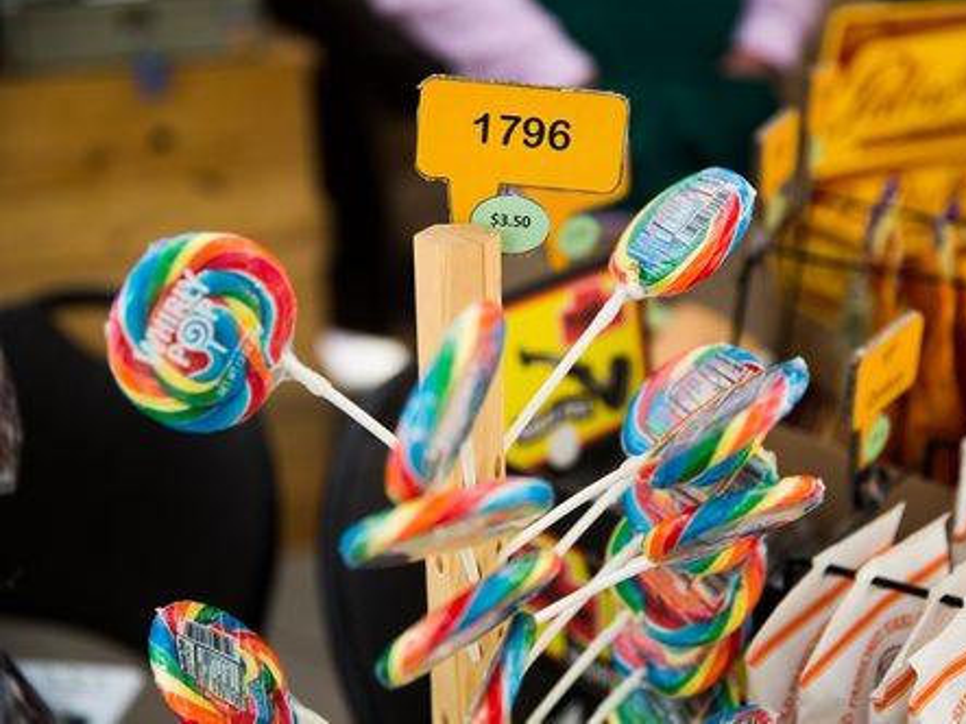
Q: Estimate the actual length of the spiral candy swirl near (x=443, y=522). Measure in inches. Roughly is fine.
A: Around 3 inches.
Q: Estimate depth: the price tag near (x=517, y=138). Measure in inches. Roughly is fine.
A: Around 32 inches.
